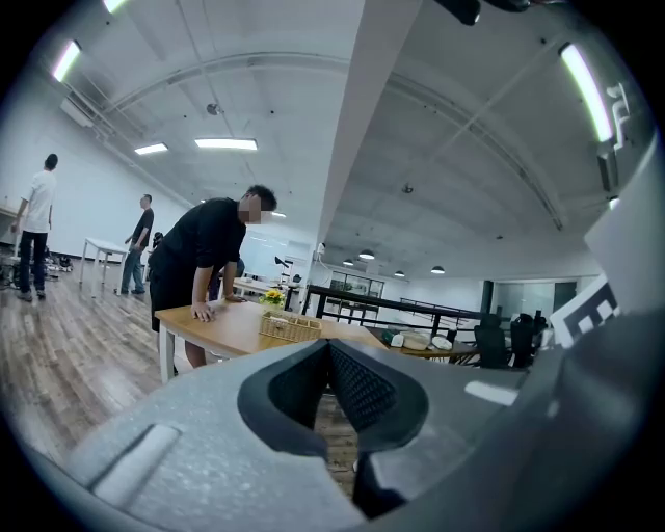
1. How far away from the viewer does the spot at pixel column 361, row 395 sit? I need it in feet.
~0.2 feet
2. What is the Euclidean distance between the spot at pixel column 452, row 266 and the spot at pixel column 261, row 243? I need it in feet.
~25.4 feet
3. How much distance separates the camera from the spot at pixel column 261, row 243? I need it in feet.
~18.3 feet
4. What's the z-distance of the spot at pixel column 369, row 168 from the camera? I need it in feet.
~9.6 feet
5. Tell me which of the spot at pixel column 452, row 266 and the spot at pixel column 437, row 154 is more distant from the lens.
the spot at pixel column 452, row 266
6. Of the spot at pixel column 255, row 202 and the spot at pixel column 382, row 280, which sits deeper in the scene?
the spot at pixel column 382, row 280
